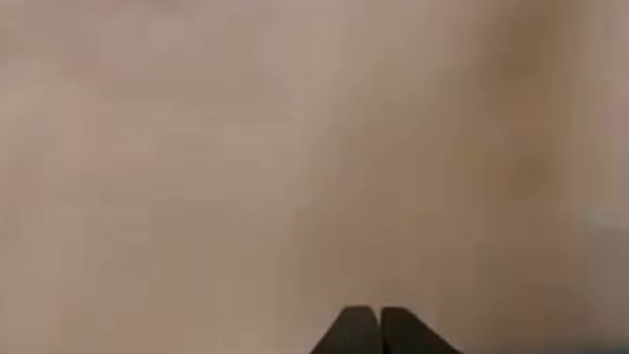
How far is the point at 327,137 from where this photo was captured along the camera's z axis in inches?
5.51

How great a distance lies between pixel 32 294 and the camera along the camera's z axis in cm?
15.0

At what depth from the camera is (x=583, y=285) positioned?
138 mm

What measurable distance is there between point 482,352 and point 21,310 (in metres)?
0.096

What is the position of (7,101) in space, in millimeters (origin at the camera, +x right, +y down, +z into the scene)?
(-62, -15, 146)

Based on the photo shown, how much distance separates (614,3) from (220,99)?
73 millimetres

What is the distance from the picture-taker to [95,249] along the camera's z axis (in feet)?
0.485

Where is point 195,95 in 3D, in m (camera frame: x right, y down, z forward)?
(-0.023, -0.016, 0.142)

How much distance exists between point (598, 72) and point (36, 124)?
108 millimetres

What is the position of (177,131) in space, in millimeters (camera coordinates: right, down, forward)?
(-27, -9, 143)

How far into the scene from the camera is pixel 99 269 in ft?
0.486

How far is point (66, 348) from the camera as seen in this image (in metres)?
0.151

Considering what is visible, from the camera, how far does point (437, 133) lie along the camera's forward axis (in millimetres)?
137

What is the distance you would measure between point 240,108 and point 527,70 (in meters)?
0.054

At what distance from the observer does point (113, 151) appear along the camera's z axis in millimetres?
145

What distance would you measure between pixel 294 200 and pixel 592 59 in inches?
2.37

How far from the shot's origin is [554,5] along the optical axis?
0.430 ft

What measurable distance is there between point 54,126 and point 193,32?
0.034m
